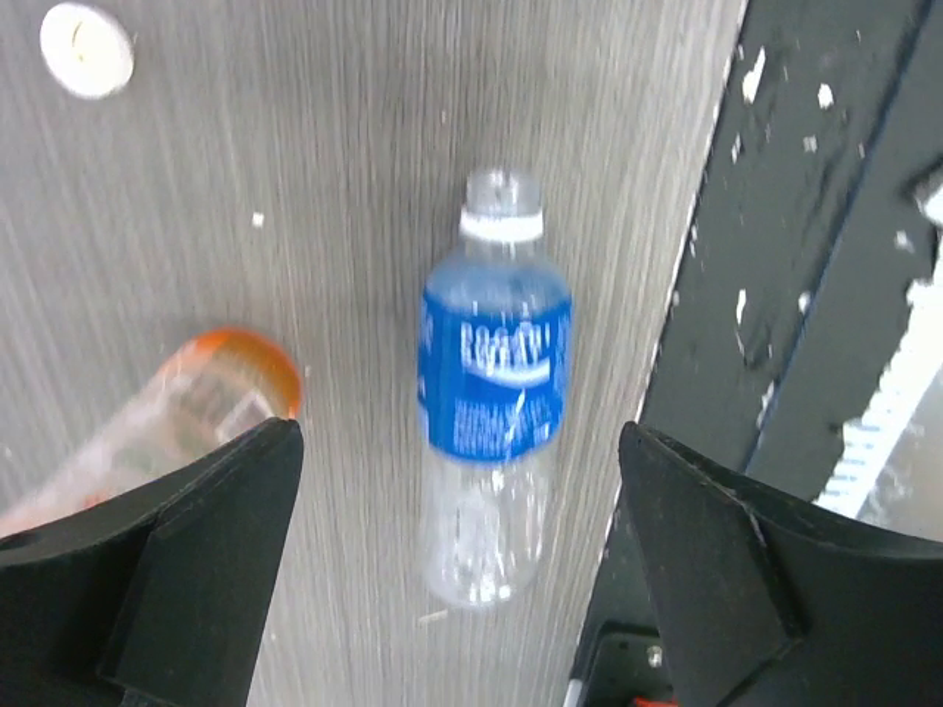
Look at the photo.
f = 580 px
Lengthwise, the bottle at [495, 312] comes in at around 20.5 cm.
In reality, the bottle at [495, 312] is 6.2 cm wide.
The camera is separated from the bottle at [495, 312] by 21.2 cm.
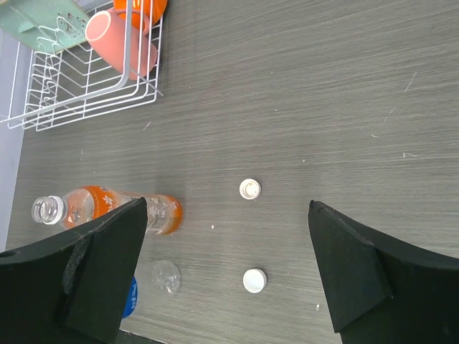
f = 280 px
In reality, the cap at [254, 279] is 3.2 cm wide.
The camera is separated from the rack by 64.4 cm.
